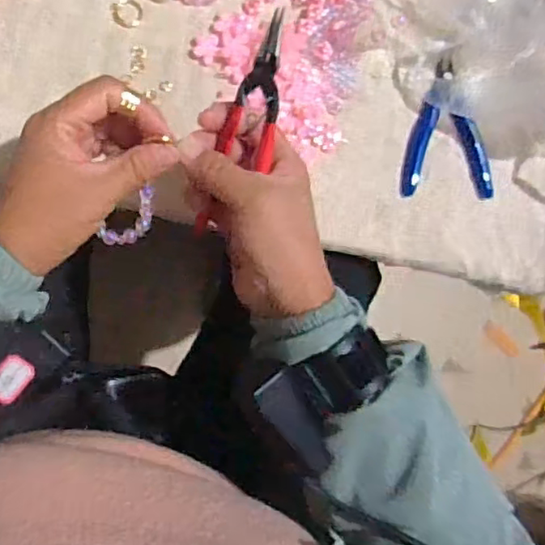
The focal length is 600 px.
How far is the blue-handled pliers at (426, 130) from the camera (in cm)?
50.7
